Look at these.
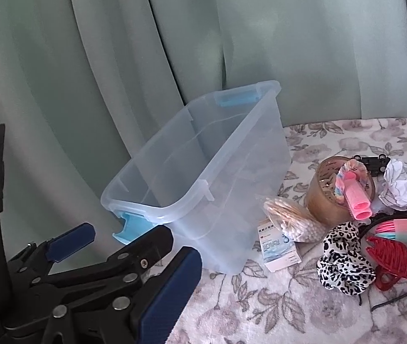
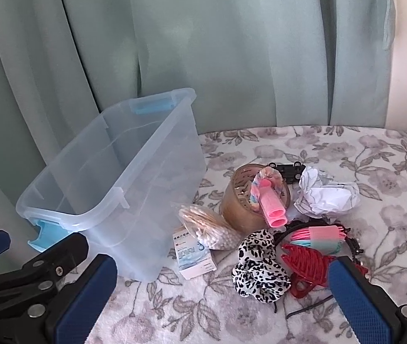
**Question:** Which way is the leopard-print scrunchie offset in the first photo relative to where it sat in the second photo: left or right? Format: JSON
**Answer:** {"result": "right"}

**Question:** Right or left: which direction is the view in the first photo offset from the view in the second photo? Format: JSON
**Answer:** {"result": "left"}

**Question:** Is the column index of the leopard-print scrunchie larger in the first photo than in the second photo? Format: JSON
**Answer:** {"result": "yes"}

